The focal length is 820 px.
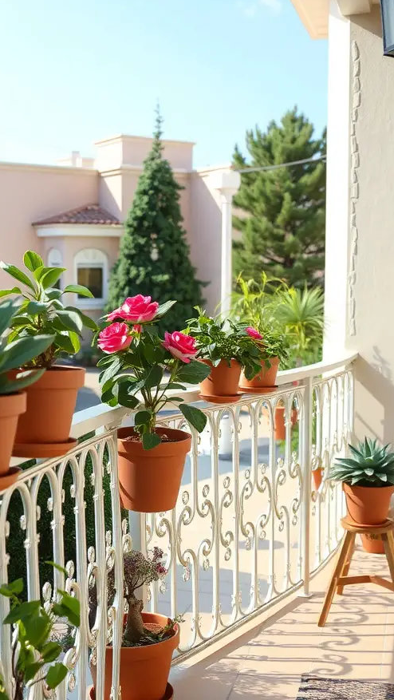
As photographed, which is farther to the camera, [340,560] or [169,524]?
[340,560]

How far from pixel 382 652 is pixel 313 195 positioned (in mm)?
18255

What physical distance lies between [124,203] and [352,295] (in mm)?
15741

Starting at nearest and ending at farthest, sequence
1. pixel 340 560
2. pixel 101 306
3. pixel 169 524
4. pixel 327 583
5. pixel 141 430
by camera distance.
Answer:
pixel 141 430 < pixel 169 524 < pixel 340 560 < pixel 327 583 < pixel 101 306

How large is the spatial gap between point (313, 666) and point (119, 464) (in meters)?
1.13

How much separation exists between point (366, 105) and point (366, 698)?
281 centimetres

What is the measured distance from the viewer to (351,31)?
13.4 feet

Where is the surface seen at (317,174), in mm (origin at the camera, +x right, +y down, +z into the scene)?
(2937, -4267, 20013)

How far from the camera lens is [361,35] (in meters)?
4.07

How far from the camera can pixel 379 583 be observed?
3103 mm

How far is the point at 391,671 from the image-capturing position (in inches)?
108

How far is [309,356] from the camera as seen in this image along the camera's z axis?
240 inches

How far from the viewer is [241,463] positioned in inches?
313

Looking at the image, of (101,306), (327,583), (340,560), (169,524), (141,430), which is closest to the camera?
(141,430)

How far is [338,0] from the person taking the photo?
3836mm

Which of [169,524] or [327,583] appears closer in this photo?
[169,524]

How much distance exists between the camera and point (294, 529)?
5.55 meters

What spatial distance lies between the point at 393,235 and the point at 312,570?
1.69 m

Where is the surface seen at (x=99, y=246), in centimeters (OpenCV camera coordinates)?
(-230, -244, 1929)

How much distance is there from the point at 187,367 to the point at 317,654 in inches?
52.2

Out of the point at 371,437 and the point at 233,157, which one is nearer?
the point at 371,437

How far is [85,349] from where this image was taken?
59.0 ft

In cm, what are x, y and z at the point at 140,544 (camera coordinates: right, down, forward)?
(-17, 59, 246)
